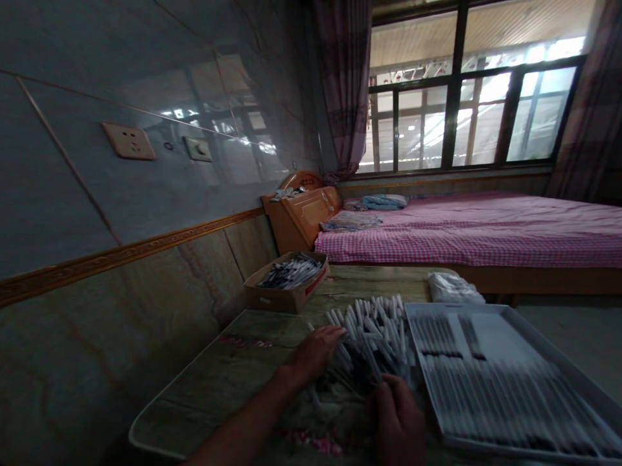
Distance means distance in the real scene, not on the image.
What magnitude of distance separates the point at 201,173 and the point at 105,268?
17.57 inches

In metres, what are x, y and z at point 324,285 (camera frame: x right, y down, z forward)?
(0.054, 0.249, 0.732)

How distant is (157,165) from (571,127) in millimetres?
3225

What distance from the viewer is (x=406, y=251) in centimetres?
95.0

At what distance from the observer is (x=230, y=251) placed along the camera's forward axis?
0.859 metres

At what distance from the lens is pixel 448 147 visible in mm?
2139

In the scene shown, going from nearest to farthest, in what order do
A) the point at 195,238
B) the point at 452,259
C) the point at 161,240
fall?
the point at 161,240
the point at 195,238
the point at 452,259

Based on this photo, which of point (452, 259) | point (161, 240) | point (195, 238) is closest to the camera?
point (161, 240)

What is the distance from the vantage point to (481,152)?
4.150 m

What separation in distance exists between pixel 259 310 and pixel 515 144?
506.6 cm

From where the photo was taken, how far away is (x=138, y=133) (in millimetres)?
549

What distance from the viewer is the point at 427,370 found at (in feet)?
1.192

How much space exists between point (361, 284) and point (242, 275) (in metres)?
0.512

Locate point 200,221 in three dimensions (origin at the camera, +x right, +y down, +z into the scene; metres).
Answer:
(-0.359, -0.054, 0.729)

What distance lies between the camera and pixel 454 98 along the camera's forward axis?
191.3cm

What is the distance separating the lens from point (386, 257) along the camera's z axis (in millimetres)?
963

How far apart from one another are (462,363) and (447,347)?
0.137 feet

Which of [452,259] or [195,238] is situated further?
[452,259]

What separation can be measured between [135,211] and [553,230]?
5.367 feet

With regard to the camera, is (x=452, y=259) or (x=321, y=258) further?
(x=452, y=259)

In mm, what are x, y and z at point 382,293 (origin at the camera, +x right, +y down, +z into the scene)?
(229, 255, 629)

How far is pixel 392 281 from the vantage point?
2.273 feet
